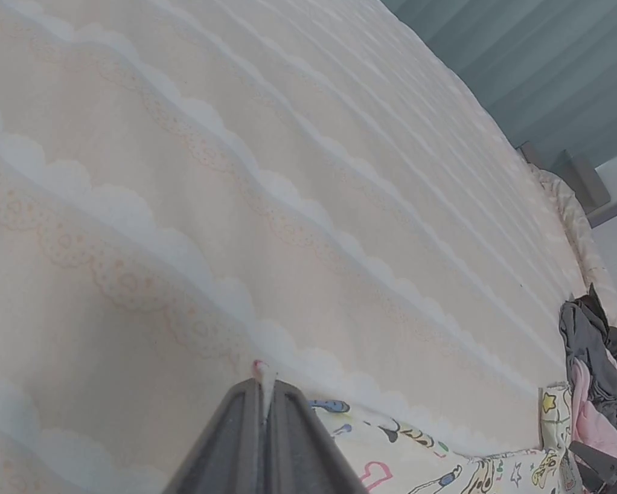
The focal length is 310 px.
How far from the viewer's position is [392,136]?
1.064ft

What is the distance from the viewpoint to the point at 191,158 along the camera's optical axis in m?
0.15

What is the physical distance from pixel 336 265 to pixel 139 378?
0.12m

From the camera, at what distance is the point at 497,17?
964mm

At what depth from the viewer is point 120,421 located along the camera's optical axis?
0.292 feet

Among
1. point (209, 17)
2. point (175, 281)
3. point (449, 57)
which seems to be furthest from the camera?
point (449, 57)

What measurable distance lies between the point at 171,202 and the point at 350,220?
12.1 cm

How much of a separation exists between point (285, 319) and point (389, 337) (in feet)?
0.26

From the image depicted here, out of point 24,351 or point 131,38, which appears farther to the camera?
point 131,38

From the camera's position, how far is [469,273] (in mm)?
308

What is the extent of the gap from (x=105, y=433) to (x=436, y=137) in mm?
476

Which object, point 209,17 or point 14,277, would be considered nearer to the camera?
point 14,277

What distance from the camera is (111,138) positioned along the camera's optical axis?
12.5cm

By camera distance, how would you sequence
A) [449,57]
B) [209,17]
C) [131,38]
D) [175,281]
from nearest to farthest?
[175,281], [131,38], [209,17], [449,57]

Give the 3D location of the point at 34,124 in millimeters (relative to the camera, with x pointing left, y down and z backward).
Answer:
(122, -54, -102)

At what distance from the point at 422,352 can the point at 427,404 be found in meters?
0.04

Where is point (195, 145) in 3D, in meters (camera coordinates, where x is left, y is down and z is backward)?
(0.060, -0.055, -0.158)

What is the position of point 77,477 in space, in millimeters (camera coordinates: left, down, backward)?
(71, 78, -72)

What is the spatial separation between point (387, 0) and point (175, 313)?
1355 millimetres

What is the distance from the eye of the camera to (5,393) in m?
0.07

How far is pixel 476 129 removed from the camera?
677 millimetres

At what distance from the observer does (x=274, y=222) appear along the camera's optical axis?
171mm

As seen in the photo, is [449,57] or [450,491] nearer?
[450,491]
